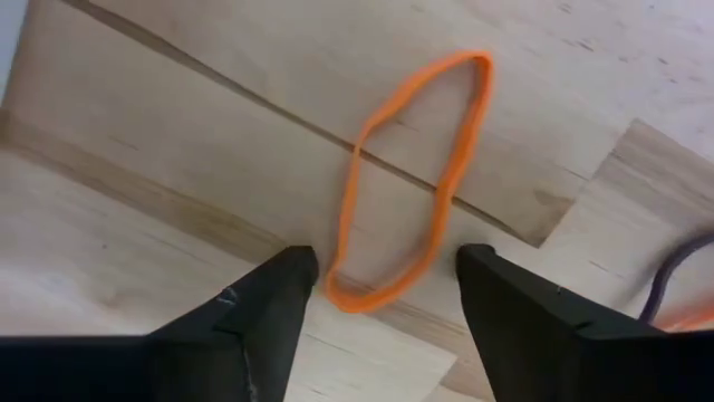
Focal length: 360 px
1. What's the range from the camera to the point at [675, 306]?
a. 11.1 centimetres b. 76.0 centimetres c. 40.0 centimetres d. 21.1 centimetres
a
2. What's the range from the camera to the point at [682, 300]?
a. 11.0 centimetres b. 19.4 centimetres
a
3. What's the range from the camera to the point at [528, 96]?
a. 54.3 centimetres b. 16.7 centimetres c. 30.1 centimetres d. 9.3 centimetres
d
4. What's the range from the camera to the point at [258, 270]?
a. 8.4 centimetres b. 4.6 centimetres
a
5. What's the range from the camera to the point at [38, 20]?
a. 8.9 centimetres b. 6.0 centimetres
a
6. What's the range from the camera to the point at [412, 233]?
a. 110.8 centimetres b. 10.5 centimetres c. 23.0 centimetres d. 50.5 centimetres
b
